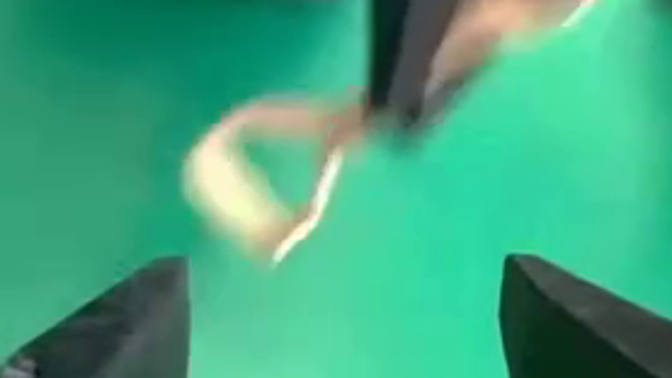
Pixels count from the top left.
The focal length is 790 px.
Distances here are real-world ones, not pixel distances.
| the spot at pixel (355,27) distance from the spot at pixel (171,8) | 9.5 cm |
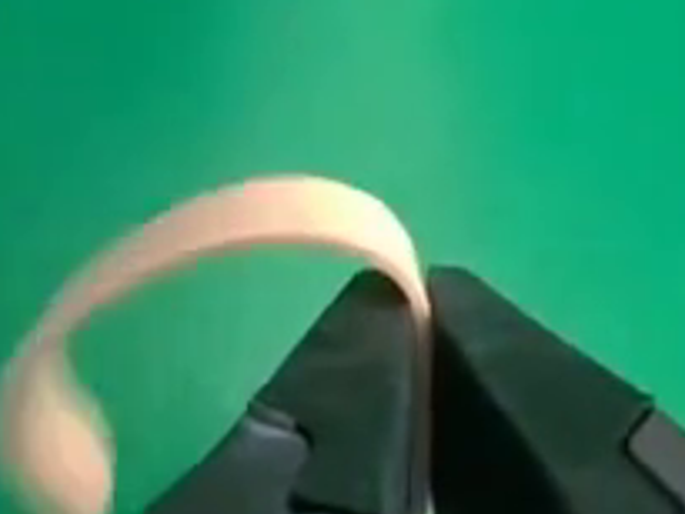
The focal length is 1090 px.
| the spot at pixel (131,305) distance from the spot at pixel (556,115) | 9.9 cm |
